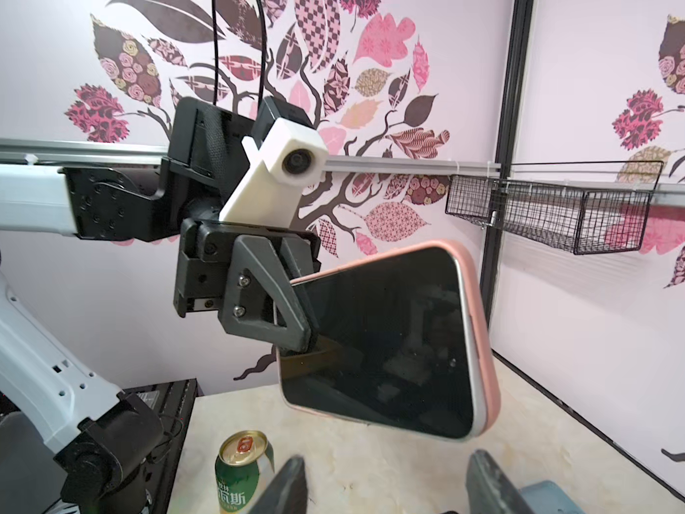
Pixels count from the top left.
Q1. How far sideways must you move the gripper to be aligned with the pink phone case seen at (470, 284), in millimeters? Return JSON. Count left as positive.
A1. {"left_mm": -32}

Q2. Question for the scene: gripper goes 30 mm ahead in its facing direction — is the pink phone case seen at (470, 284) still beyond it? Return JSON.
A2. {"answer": true}

